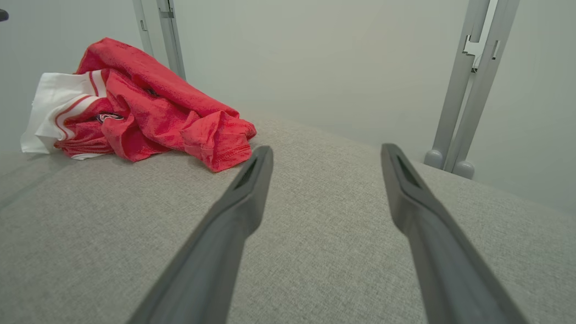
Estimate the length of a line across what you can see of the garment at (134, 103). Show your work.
Actual span ≈ 25.1 cm
Opposite edges: (36, 90), (240, 118)
Span in the image = √((240 − 36)² + (118 − 90)²) = 206 px
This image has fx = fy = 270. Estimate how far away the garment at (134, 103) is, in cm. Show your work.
Depth = focal length × actual span / span in the image = 270 × 25.1 / 206 = 32.9 cm
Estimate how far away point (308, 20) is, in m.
0.713
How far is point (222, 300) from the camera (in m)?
0.064
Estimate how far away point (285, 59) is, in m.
0.798
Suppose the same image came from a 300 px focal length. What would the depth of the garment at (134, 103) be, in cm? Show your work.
Depth = focal length × actual span / span in the image = 300 × 25.1 / 206 = 36.6 cm
